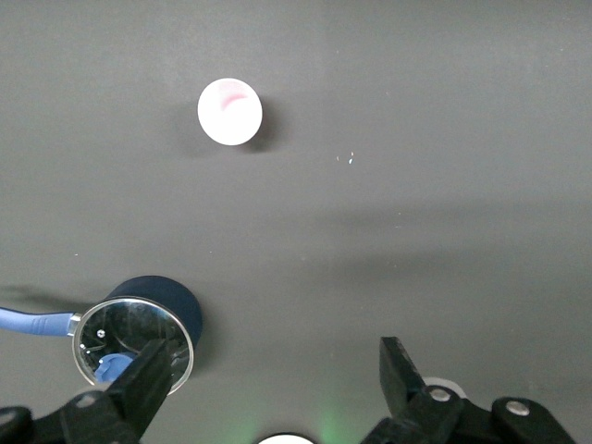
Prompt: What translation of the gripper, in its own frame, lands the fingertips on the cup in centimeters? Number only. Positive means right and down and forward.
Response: (-8.1, -18.5, 32.4)

